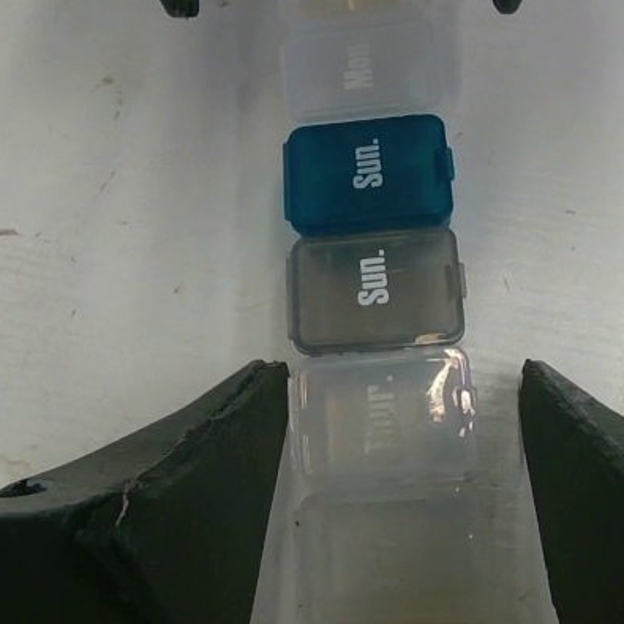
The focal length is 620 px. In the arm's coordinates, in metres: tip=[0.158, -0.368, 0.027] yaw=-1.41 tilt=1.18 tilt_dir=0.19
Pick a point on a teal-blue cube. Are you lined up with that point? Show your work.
Teal-blue cube: pixel (370, 176)
Spot straight below the gripper: (400, 376)
Offset right in the picture ≈ -0.006 m
Offset up in the picture ≈ 0.045 m
Picture right, in the arm's axes = (cos(yaw), sin(yaw)) = (cos(-1.41), sin(-1.41)) = (0.160, -0.987)
Picture up, in the arm's axes = (-sin(yaw), cos(yaw)) = (0.987, 0.160)
Move = offset right × picture right + offset up × picture up = -0.006 × (0.160, -0.987) + 0.045 × (0.987, 0.160) = (0.043, 0.013) m
Goal = tip + move = (0.158, -0.368) + (0.043, 0.013) = (0.201, -0.355) m
Distance to move = √(0.043² + 0.013²) = 0.045 m
Lined up (within 0.02 m)? 0.045 ≥ 0.02, so no
